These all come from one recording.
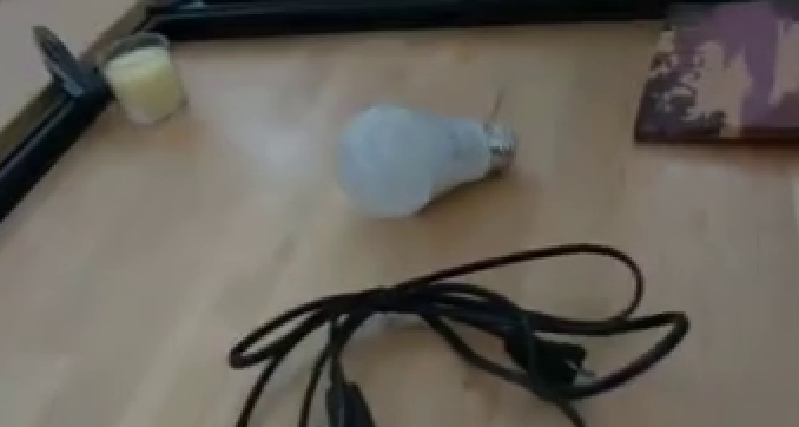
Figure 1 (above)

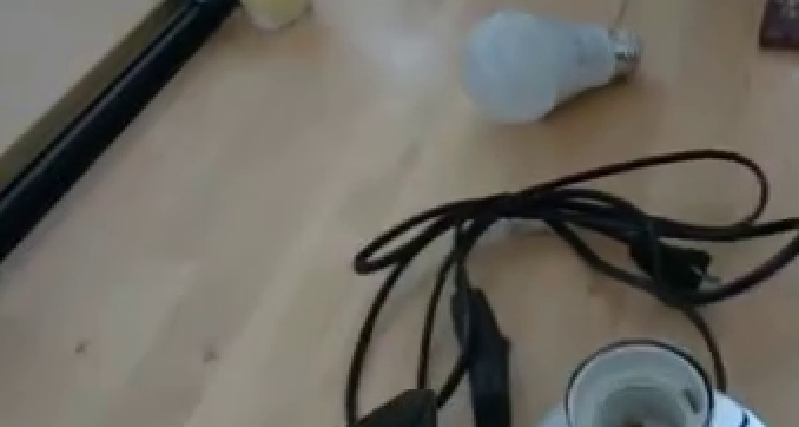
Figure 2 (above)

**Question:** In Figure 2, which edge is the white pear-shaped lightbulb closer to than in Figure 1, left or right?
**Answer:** right

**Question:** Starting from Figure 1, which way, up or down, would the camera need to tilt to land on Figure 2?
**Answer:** down

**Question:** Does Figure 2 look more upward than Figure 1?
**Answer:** no

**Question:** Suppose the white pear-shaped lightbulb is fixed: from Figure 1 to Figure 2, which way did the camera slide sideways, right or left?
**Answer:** left

